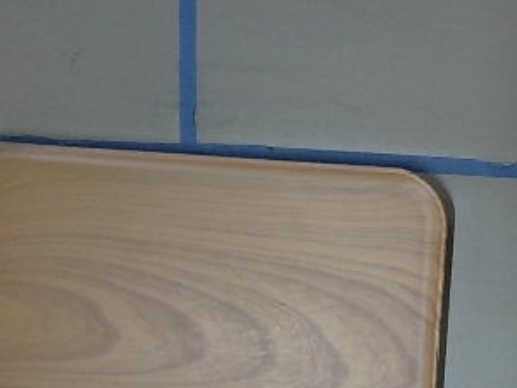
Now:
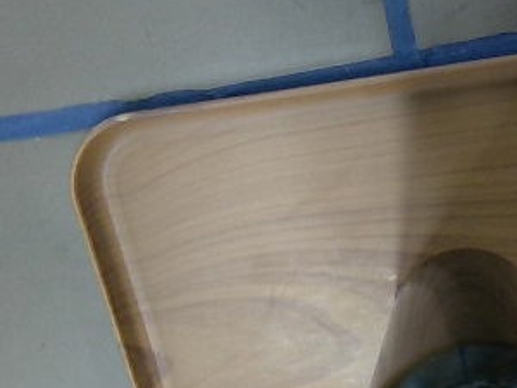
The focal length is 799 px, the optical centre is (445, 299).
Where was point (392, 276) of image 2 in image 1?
[151, 294]
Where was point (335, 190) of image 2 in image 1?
[124, 223]
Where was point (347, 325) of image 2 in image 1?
[114, 321]
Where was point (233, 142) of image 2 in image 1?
[64, 176]
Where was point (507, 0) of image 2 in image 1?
[258, 125]
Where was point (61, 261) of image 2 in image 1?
out of view
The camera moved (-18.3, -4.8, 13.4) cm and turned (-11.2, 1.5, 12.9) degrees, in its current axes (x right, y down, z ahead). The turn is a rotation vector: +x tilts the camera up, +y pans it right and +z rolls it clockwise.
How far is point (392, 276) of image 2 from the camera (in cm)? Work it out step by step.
Same point in image 1: (151, 294)
Lens distortion: small
Corrected for the turn = (151, 294) rotated by (11.2, -1.5, -12.9) degrees = (112, 207)
Parallax in x = 112 − 392 = -280 px
Pixels from centre = 112 − 445 = -333 px
Depth = (focal length × move right − pixels from centre × move ahead) / parallax = (799 × (-18.3) − (-333) × 13.4) / (-280) = (-14621.7 − (-4462.2)) / (-280) = -10159.5 / (-280) = 36.3 cm
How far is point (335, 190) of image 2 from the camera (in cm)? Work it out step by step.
Same point in image 1: (124, 223)
Lens distortion: small
Corrected for the turn = (124, 223) rotated by (11.2, -1.5, -12.9) degrees = (62, 141)
Parallax in x = 62 − 335 = -273 px
Pixels from centre = 62 − 445 = -383 px
Depth = (focal length × move right − pixels from centre × move ahead) / parallax = (799 × (-18.3) − (-383) × 13.4) / (-273) = (-14621.7 − (-5132.2)) / (-273) = -9489.5 / (-273) = 34.8 cm
